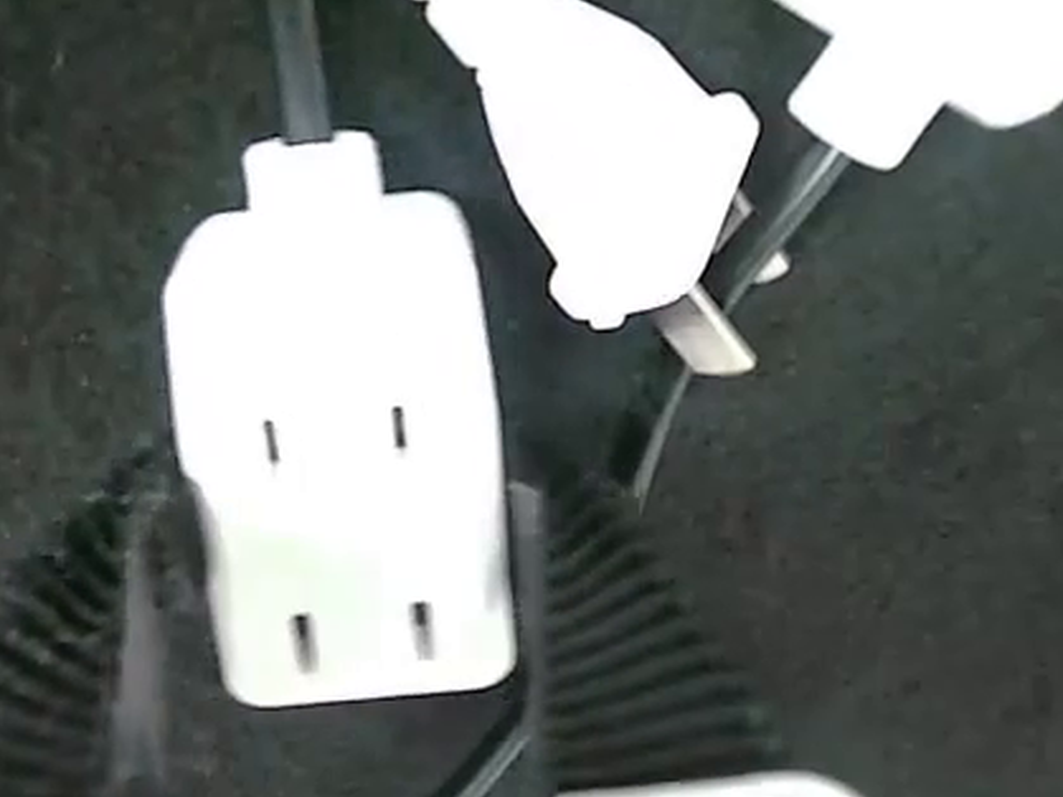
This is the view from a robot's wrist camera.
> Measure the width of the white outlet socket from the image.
0.029 m.
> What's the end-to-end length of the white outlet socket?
0.054 m.
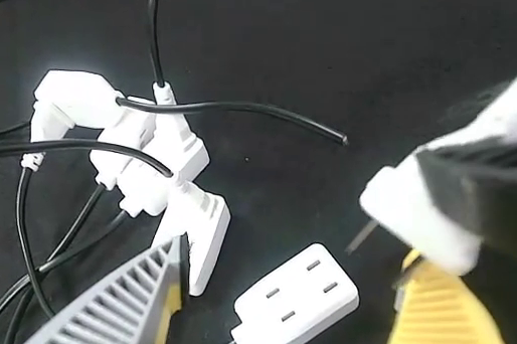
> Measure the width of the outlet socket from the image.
0.033 m.
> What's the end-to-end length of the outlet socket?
0.058 m.
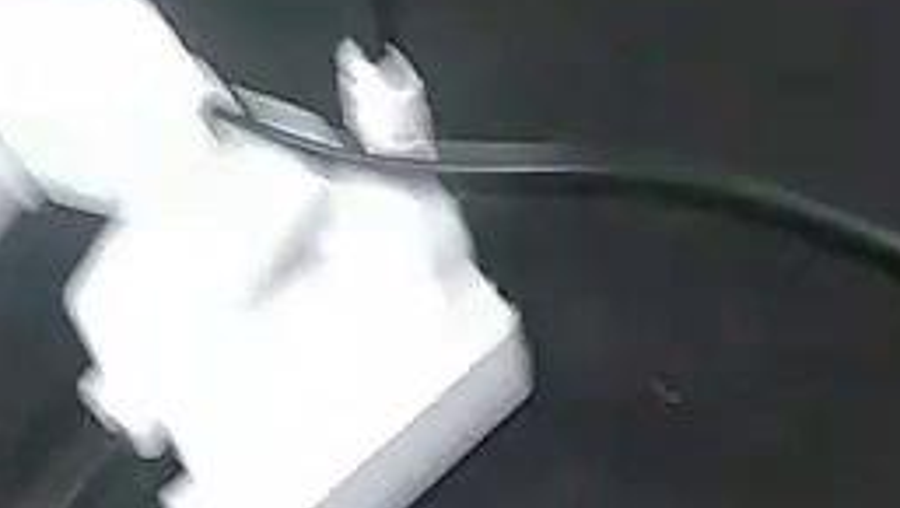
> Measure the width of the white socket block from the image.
0.060 m.
